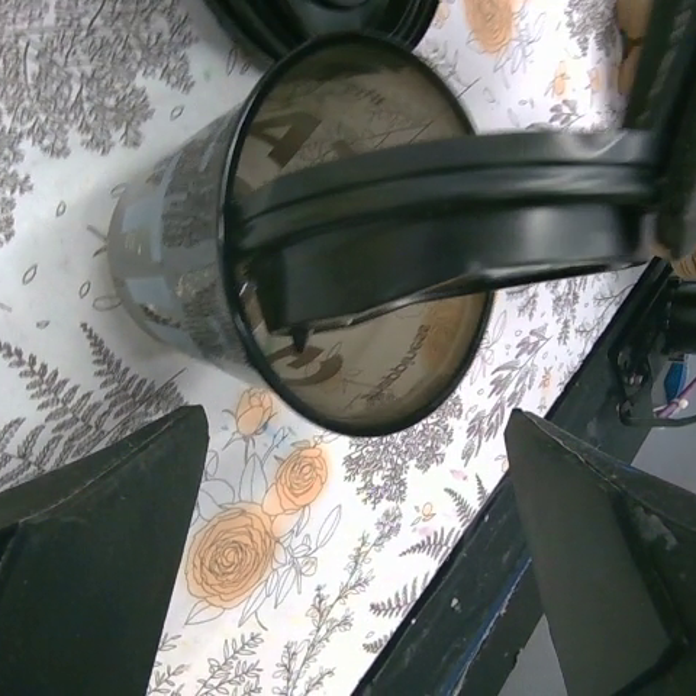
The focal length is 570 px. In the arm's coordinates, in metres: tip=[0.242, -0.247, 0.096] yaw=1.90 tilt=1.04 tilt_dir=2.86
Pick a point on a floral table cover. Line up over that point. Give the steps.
Floral table cover: at (45, 100)
Going straight down, the gripper lands at: (356, 421)
Gap right in the picture ≈ -0.050 m
Gap up in the picture ≈ 0.089 m
Picture right, in the arm's axes = (cos(yaw), sin(yaw)) = (cos(1.90), sin(1.90)) = (-0.323, 0.946)
Picture up, in the arm's axes = (-sin(yaw), cos(yaw)) = (-0.946, -0.323)
Move = gap right · picture right + gap up · picture up = -0.050 · (-0.323, 0.946) + 0.089 · (-0.946, -0.323) = (-0.068, -0.076) m
Target = tip + move = (0.242, -0.247) + (-0.068, -0.076) = (0.174, -0.323) m
Distance to move = √((-0.068)² + (-0.076)²) = 0.102 m
Lined up to begin with (within 0.02 m)? 0.102 ≥ 0.02, so no
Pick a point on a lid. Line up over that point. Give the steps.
Lid: at (271, 28)
Going straight down, the gripper lands at: (356, 421)
Gap right in the picture ≈ 0.004 m
Gap up in the picture ≈ 0.114 m
Picture right, in the arm's axes = (cos(yaw), sin(yaw)) = (cos(1.90), sin(1.90)) = (-0.323, 0.946)
Picture up, in the arm's axes = (-sin(yaw), cos(yaw)) = (-0.946, -0.323)
Move = gap right · picture right + gap up · picture up = 0.004 · (-0.323, 0.946) + 0.114 · (-0.946, -0.323) = (-0.109, -0.033) m
Target = tip + move = (0.242, -0.247) + (-0.109, -0.033) = (0.133, -0.280) m
Distance to move = √((-0.109)² + (-0.033)²) = 0.114 m
Lined up to begin with (within 0.02 m)? 0.114 ≥ 0.02, so no
